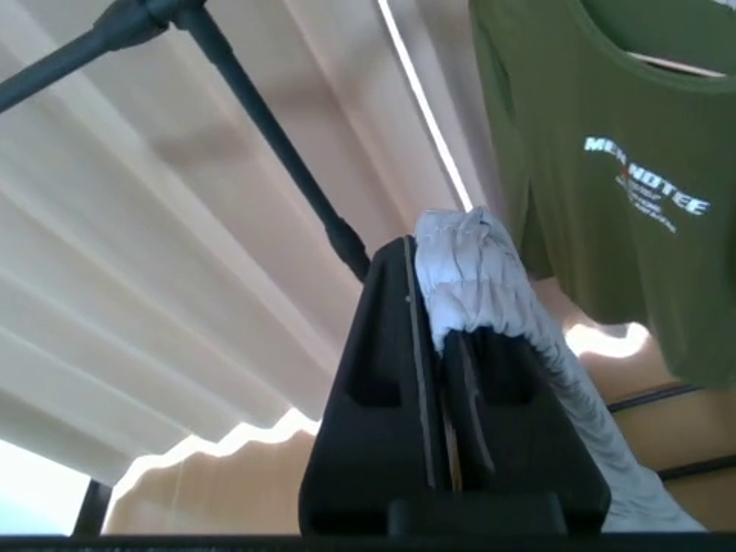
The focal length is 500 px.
[request] Estimate the camera's range to the surface at <94, 419>. (Unit: mm) A rough figure will do.
[reply] 1330 millimeters
[request] What is the distance between the camera and the surface at <348, 100>, in mm? A rough figure will do.
[reply] 705 millimeters
[request] So how far is the surface at <430, 330> from the surface at <348, 100>, in mm? A rough figure will do.
[reply] 650 millimeters
[request] The surface at <97, 200> vs the surface at <430, 330>: is the first one nearer the camera? Return a boolean.
[reply] false
[request] Identify whichever of the surface at <32, 243> and the surface at <16, 503> lies farther from the camera.
[reply] the surface at <16, 503>
[request] Range to the surface at <29, 335>, in mm? A rough figure will do.
[reply] 1045 millimeters
[request] How distant is the surface at <29, 335> from the surface at <16, 503>, in mm? A rough figure will do.
[reply] 661 millimeters
